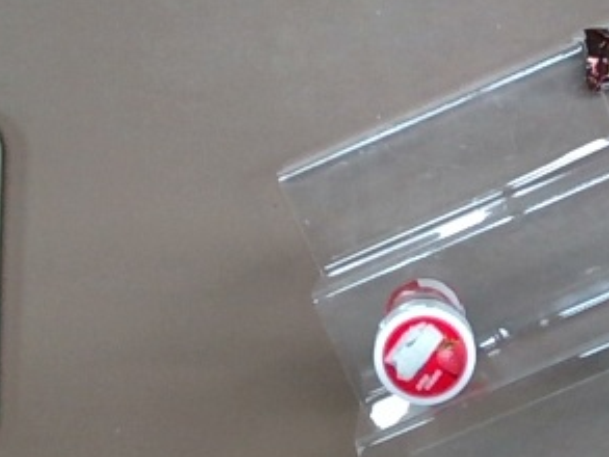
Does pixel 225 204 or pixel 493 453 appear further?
pixel 225 204

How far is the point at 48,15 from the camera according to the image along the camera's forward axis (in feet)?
1.96

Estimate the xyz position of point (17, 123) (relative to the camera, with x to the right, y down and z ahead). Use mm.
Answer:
(-195, -73, 612)

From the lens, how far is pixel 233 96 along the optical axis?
58.6cm

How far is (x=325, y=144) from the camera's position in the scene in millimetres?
579

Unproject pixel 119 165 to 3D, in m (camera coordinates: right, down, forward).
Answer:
(-0.127, -0.045, 0.605)

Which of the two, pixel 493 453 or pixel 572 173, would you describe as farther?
pixel 572 173

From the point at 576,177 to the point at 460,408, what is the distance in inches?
6.99

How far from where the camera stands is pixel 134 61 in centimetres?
59.3

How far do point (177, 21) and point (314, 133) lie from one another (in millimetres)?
120

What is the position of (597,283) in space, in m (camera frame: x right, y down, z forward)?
(0.206, 0.040, 0.563)

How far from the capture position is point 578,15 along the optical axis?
0.54 m

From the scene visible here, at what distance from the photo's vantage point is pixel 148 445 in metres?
0.63

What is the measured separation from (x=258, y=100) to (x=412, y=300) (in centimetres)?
22.7

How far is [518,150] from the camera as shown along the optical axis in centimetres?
55.7

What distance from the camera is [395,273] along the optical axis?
569 mm

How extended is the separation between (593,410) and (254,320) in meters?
0.25

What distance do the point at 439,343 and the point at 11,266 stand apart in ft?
1.17

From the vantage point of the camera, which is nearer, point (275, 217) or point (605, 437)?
point (605, 437)

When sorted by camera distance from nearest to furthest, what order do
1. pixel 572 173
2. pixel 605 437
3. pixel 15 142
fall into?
pixel 605 437 < pixel 572 173 < pixel 15 142

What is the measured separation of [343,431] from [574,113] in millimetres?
282

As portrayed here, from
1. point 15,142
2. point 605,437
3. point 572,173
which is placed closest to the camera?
point 605,437

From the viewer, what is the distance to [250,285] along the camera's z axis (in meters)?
0.60
